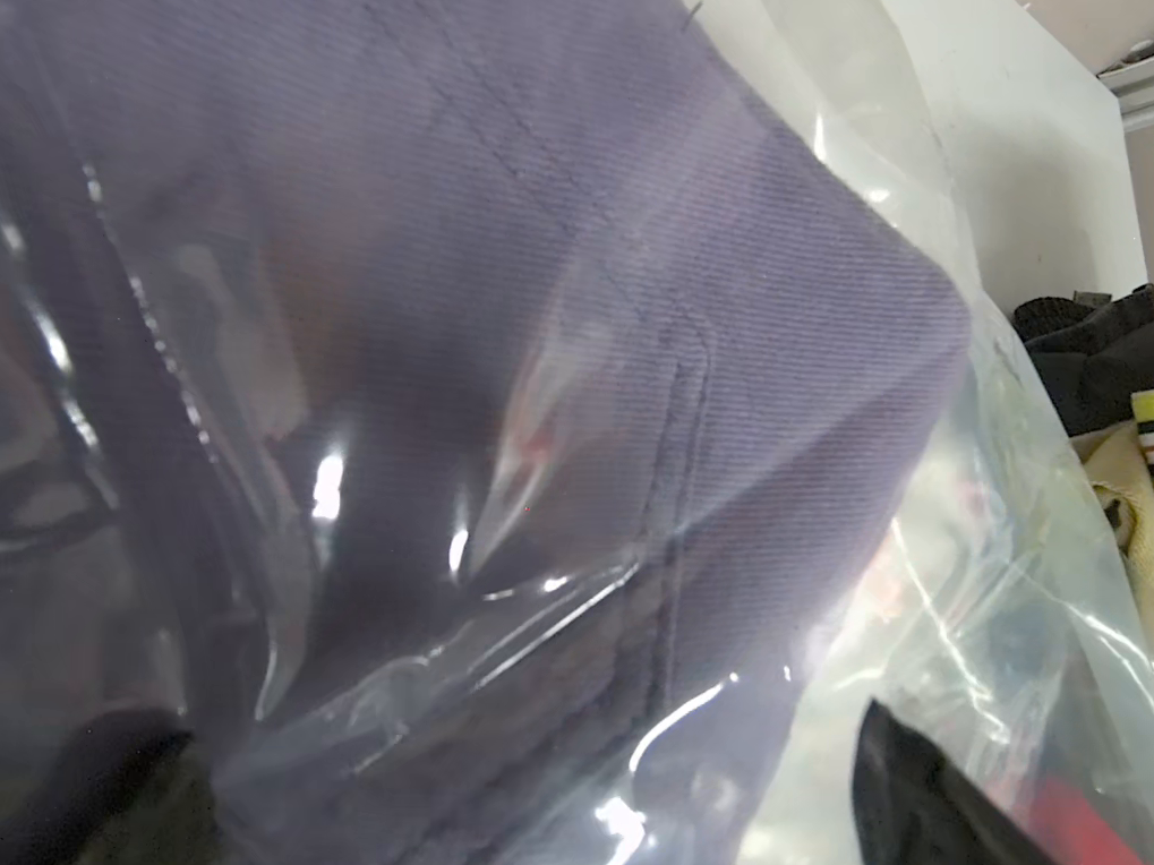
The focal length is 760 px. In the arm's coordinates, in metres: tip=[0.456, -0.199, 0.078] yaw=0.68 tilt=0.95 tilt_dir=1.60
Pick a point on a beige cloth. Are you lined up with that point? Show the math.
Beige cloth: at (1109, 451)
Where the gripper would land, going straight down: (315, 685)
Gap right in the picture: about 0.292 m
Gap up in the picture: about 0.052 m
Picture right, in the arm's axes = (cos(yaw), sin(yaw)) = (cos(0.68), sin(0.68)) = (0.778, 0.629)
Picture up, in the arm's axes = (-sin(yaw), cos(yaw)) = (-0.629, 0.778)
Move = gap right * picture right + gap up * picture up = 0.292 * (0.778, 0.629) + 0.052 * (-0.629, 0.778) = (0.194, 0.224) m
Goal = tip + move = (0.456, -0.199) + (0.194, 0.224) = (0.650, 0.025) m
Distance to move = sqrt(0.194^2 + 0.224^2) = 0.296 m
Lined up (within 0.02 m)? 0.296 >= 0.02, so no
